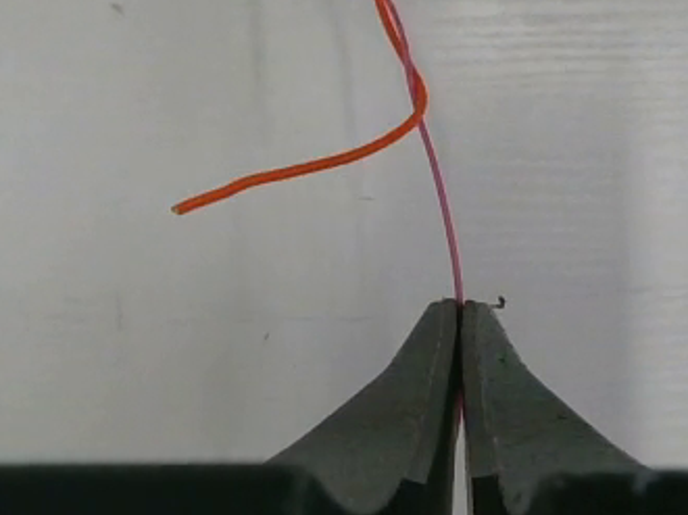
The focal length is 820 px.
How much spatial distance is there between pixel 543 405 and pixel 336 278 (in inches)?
5.38

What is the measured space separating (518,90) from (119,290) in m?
0.13

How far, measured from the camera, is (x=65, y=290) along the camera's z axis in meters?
0.25

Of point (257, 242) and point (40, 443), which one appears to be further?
point (40, 443)

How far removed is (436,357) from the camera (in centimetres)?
11.3

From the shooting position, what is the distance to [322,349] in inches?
9.15

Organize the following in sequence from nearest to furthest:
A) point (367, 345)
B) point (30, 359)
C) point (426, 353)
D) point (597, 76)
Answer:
point (426, 353)
point (597, 76)
point (367, 345)
point (30, 359)

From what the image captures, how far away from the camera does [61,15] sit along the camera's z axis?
0.23m

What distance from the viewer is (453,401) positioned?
9.9cm

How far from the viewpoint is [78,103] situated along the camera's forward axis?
0.782 ft

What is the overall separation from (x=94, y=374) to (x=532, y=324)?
12.8cm

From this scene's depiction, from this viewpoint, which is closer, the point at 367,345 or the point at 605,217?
the point at 605,217

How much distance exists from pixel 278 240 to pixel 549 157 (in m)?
0.08

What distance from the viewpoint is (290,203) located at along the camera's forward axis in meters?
0.23

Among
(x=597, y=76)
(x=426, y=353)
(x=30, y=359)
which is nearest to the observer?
(x=426, y=353)

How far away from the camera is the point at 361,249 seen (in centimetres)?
22.4

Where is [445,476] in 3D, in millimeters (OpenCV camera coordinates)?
(10, 22, 83)

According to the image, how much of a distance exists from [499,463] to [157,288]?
0.18 meters

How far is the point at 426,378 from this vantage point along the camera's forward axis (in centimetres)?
10.4

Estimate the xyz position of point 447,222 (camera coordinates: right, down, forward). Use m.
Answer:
(0.026, -0.009, 0.217)

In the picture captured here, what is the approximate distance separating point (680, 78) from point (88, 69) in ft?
0.52

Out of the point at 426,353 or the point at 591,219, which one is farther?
the point at 591,219

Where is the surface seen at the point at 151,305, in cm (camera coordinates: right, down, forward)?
(-5.5, 1.4, 24.3)
